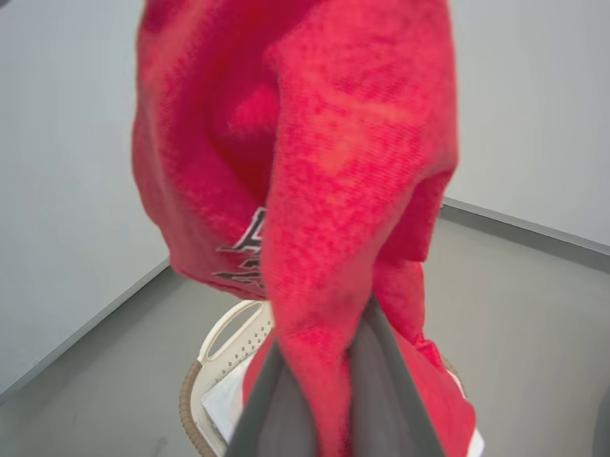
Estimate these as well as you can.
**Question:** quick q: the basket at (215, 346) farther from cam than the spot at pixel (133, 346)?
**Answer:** no

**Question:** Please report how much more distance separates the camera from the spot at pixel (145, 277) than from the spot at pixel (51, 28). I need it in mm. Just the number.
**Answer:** 227

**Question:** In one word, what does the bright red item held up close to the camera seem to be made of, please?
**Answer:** Fabric

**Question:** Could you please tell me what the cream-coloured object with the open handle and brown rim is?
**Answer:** It appears to be a basket.

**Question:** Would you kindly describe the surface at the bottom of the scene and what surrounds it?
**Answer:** It is a plain grey surface bordered by pale, smooth walls or panels.

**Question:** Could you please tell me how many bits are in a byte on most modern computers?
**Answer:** Eight bits

